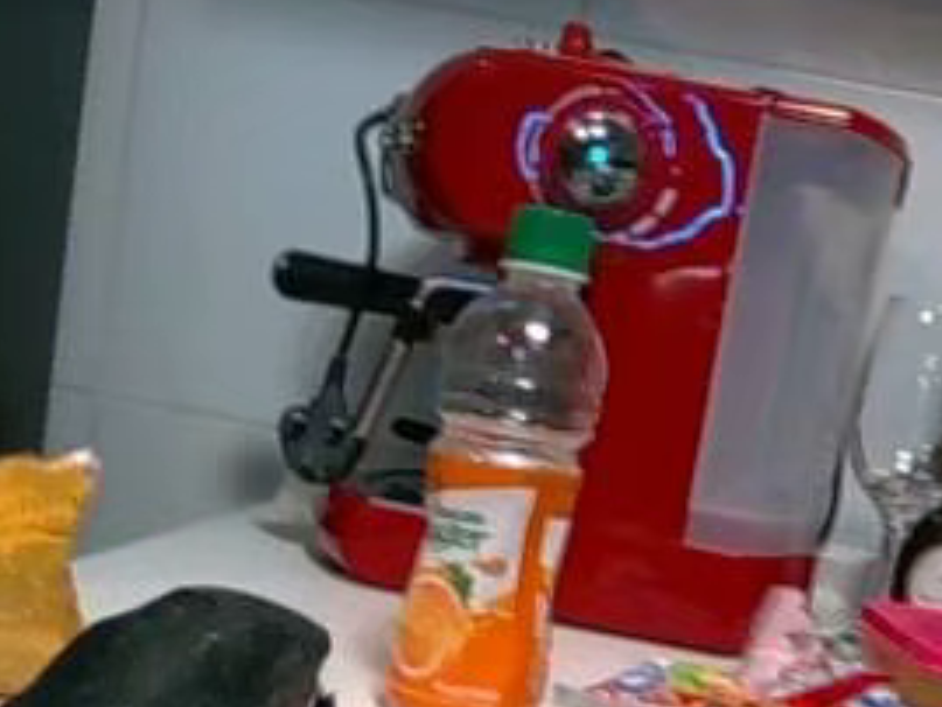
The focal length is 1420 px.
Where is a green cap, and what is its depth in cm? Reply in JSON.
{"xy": [551, 239], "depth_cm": 49.8}
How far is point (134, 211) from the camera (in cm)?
91.2
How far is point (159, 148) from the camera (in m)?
0.907
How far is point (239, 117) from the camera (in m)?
0.903
